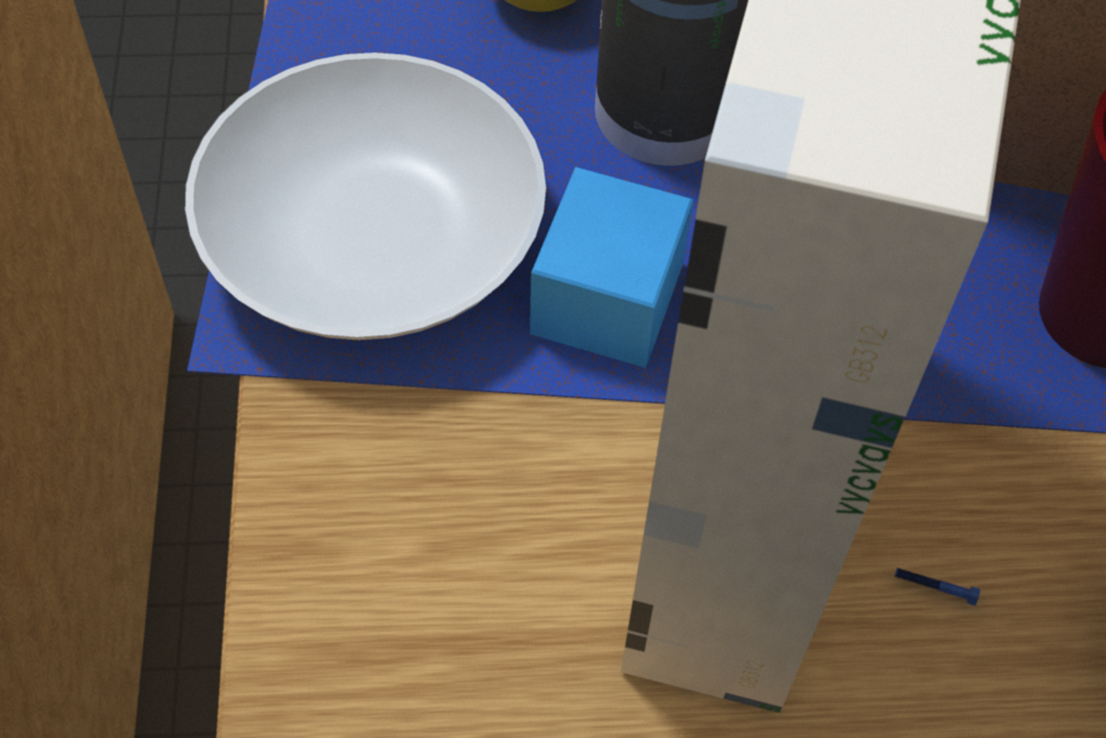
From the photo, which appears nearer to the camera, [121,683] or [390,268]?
[390,268]

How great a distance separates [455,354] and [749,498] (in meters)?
0.218

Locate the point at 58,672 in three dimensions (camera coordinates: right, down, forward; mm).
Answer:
(-311, 191, 996)

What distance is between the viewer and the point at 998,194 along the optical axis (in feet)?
2.185

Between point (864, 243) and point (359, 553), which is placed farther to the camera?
point (359, 553)

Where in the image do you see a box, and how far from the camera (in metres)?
[809,318], 0.349 metres

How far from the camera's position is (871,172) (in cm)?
31.3

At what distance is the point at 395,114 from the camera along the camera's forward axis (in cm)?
66.3

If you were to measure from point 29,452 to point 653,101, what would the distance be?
1.623 ft

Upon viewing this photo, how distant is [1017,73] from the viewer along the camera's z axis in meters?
0.616

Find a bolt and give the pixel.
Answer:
(940,585)

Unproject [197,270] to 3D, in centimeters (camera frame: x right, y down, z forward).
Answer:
(-32.1, -8.9, 143.1)

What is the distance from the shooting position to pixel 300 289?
0.626 m

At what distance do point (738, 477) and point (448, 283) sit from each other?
0.782 feet

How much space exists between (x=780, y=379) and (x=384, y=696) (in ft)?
0.766

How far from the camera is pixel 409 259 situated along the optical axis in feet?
2.087

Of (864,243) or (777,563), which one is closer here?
(864,243)

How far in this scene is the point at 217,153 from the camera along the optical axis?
0.632 m

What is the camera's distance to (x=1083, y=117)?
0.628 meters
